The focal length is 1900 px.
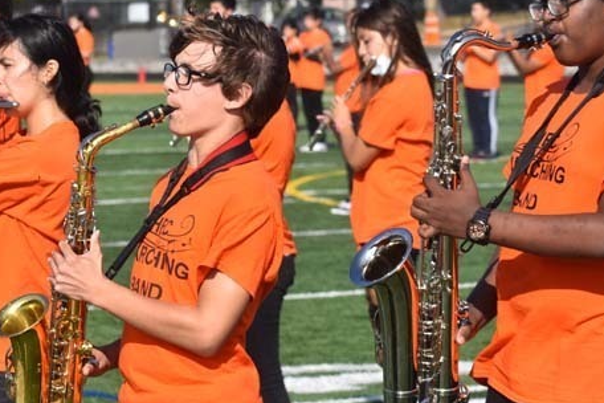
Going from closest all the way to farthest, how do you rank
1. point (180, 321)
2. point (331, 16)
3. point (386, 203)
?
1. point (180, 321)
2. point (386, 203)
3. point (331, 16)

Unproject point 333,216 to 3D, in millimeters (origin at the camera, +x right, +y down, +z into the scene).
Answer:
(282, 138, 17220)

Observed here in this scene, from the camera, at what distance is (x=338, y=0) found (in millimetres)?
66345

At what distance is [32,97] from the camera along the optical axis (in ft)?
18.7

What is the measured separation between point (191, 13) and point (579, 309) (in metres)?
1.32

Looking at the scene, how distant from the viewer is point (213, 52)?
4.72 metres

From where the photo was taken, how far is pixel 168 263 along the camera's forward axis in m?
4.68

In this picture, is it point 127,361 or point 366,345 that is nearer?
point 127,361

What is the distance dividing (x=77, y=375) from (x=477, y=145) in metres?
18.4

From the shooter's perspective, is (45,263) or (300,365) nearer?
(45,263)

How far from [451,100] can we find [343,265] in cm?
902

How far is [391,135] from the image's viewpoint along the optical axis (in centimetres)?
815

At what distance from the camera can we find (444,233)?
466 cm

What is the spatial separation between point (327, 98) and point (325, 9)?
20685 mm

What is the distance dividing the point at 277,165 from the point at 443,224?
10.1 ft

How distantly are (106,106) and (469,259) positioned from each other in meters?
18.9

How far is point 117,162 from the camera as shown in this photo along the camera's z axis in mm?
22537

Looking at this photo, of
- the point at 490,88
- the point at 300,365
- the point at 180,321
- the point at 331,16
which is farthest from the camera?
the point at 331,16

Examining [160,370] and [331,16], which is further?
[331,16]

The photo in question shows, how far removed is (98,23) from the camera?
57.6m

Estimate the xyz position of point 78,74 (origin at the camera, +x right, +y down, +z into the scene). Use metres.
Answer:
(-0.68, -0.39, 5.80)

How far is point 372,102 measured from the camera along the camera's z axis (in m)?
8.19

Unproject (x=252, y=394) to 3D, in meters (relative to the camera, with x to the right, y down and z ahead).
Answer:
(-0.13, 0.49, 4.79)
